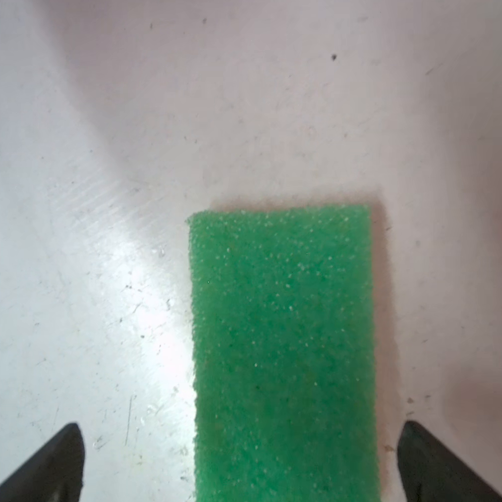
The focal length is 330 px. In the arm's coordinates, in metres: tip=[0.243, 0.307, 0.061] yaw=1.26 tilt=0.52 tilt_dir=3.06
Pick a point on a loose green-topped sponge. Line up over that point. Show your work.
Loose green-topped sponge: pixel (286, 366)
Where the gripper would land: (254, 385)
Gap right in the picture: about 0.013 m
Gap up in the picture: about 0.007 m
Picture right, in the arm's axes = (cos(yaw), sin(yaw)) = (cos(1.26), sin(1.26)) = (0.306, 0.952)
Picture up, in the arm's axes = (-sin(yaw), cos(yaw)) = (-0.952, 0.306)
Move = gap right * picture right + gap up * picture up = 0.013 * (0.306, 0.952) + 0.007 * (-0.952, 0.306) = (-0.003, 0.015) m
Goal = tip + move = (0.243, 0.307) + (-0.003, 0.015) = (0.240, 0.322) m
Length of the move = sqrt((-0.003)^2 + 0.015^2) = 0.015 m
Lined up before moving (within 0.02 m)? 0.015 < 0.02, so yes
